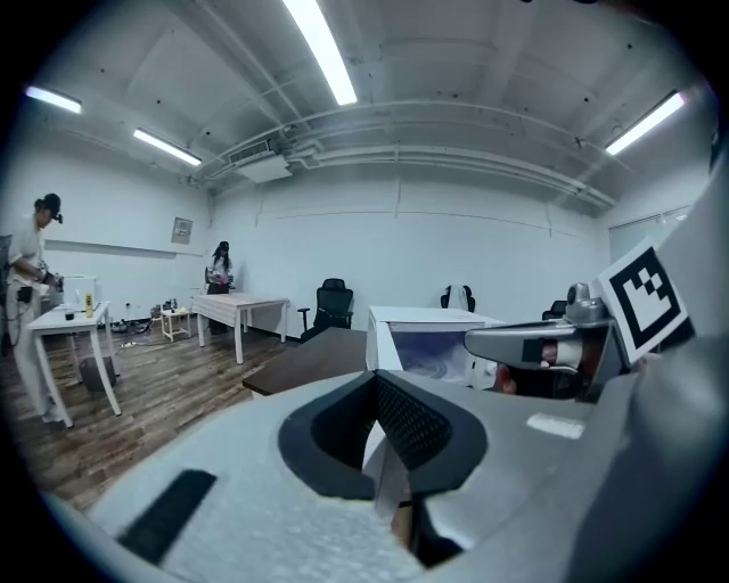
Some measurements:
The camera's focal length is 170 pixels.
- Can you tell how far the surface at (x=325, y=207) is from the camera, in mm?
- 2527 millimetres
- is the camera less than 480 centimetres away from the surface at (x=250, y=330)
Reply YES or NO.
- YES
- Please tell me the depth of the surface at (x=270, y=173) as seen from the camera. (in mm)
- 2347 millimetres
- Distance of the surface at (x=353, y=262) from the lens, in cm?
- 244.4 centimetres
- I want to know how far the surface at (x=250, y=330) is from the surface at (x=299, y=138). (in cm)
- 339.8 centimetres
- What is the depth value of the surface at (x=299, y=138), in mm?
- 1971 millimetres
